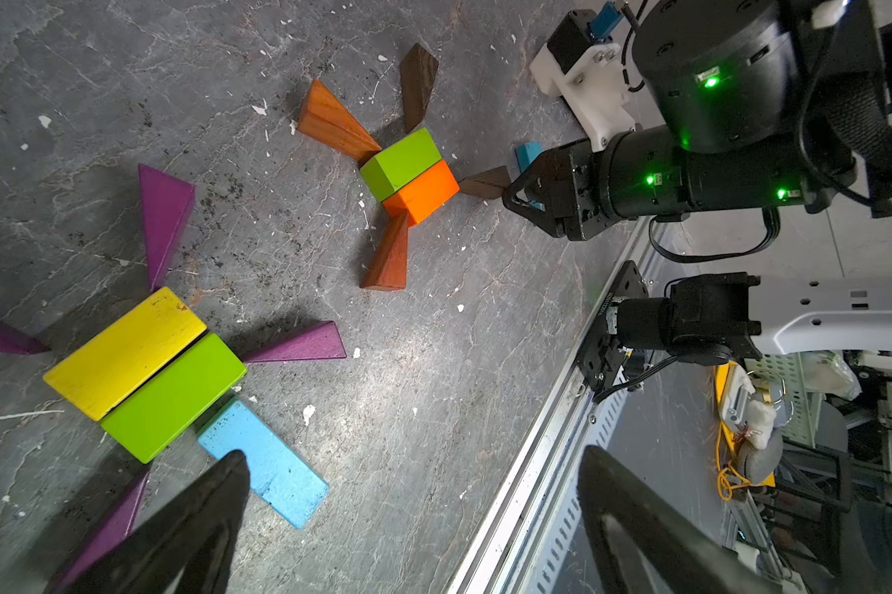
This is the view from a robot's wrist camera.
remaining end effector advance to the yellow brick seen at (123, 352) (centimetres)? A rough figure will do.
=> about 7 centimetres
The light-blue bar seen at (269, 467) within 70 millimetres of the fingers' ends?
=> no
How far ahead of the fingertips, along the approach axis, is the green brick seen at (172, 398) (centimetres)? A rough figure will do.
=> about 7 centimetres
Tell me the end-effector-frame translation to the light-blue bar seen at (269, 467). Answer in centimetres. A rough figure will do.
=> left: 9 centimetres / down: 10 centimetres / forward: 7 centimetres
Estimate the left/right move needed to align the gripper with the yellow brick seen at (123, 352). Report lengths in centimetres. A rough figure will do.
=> left: 14 centimetres
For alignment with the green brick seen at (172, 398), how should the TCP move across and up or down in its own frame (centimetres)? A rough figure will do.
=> left: 12 centimetres / down: 4 centimetres
